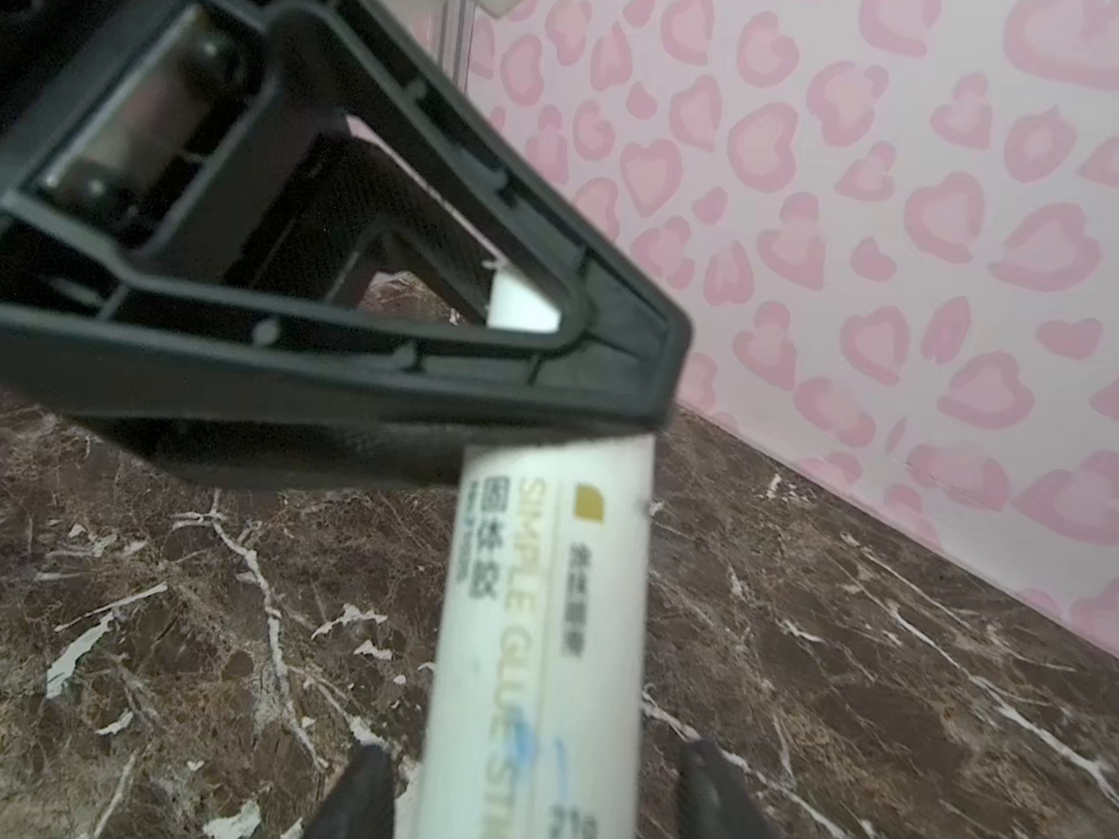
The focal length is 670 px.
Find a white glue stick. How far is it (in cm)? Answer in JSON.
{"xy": [540, 636], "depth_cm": 7.9}
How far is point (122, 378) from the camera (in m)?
0.077
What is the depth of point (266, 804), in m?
0.309
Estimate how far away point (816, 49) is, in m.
0.567
